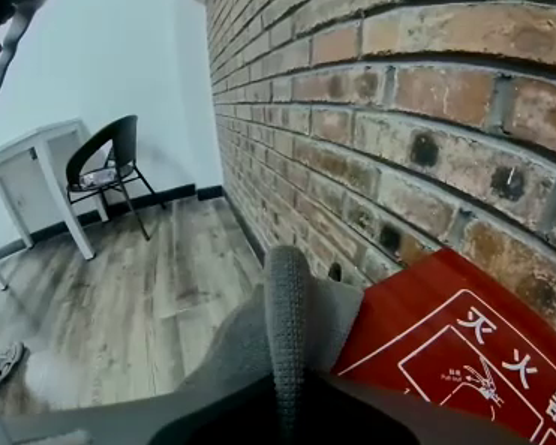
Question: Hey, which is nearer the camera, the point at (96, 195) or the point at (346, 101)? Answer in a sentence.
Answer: The point at (346, 101) is the nearer one.

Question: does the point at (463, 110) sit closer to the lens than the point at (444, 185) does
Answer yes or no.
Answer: Yes

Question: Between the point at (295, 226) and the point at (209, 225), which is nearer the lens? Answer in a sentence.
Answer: I'd say the point at (295, 226).

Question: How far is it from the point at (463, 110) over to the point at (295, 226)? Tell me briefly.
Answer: Roughly 43.7 centimeters in a straight line.

